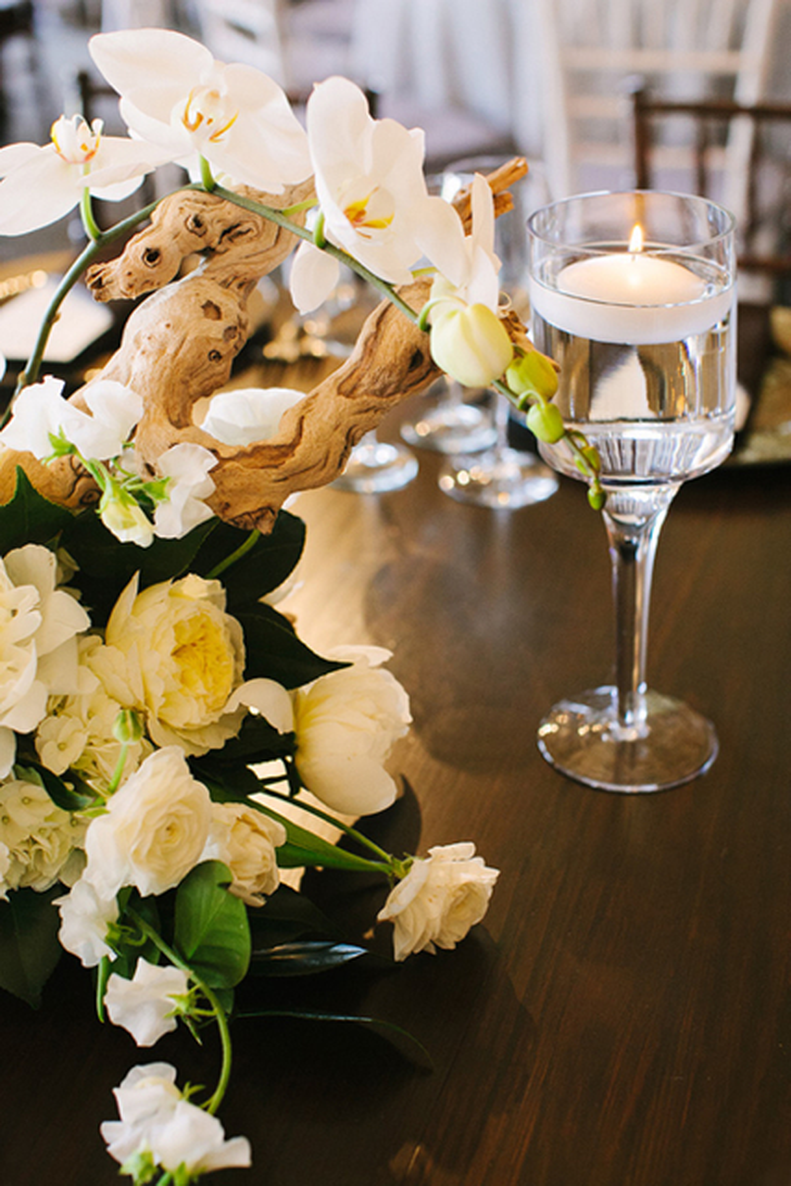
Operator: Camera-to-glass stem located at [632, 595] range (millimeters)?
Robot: 957 mm
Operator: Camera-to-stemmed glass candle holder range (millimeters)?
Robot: 860 mm
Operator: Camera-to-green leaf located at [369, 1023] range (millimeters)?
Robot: 801 mm
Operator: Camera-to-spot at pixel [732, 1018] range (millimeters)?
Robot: 796 mm
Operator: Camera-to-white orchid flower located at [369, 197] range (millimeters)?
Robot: 720 mm
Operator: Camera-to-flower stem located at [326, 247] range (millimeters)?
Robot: 754 mm
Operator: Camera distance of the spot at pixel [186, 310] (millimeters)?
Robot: 846 mm
